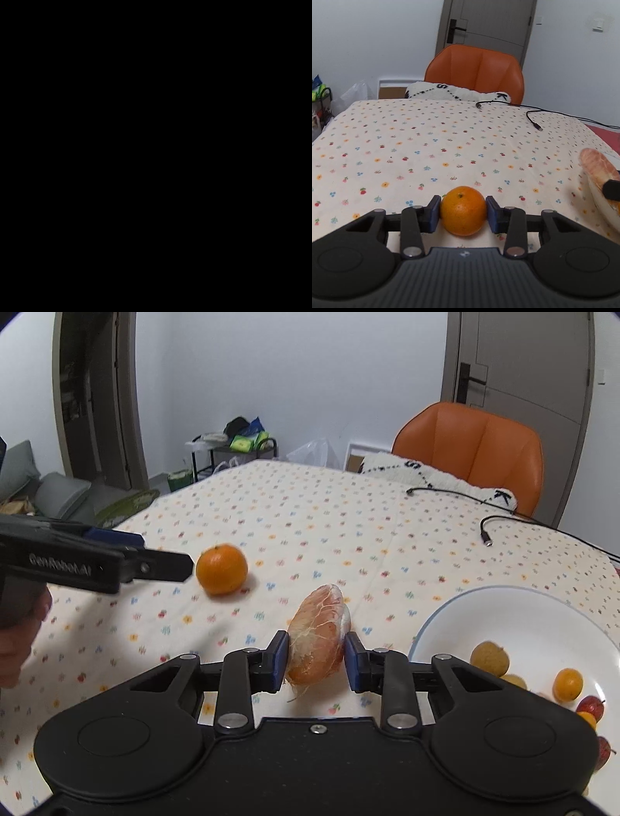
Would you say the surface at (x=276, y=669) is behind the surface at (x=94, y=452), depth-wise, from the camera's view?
no
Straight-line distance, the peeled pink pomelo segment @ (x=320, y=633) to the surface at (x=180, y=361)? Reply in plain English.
Roughly 2595 millimeters.
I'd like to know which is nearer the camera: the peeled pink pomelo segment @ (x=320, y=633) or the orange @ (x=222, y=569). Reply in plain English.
the peeled pink pomelo segment
